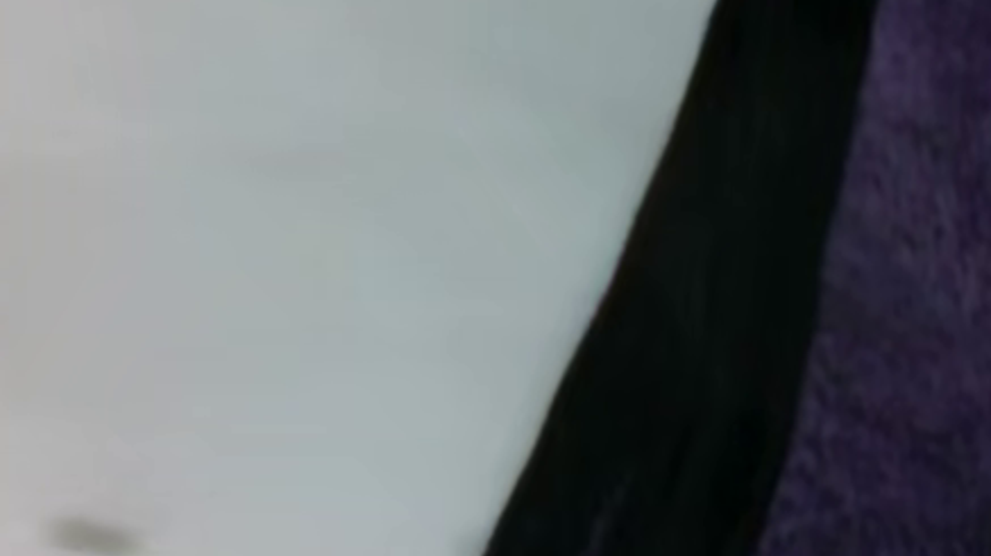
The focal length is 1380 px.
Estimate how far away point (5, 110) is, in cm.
13.7
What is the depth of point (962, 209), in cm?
11.4
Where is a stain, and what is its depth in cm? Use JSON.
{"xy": [82, 536], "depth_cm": 14.5}
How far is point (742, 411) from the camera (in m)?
0.120
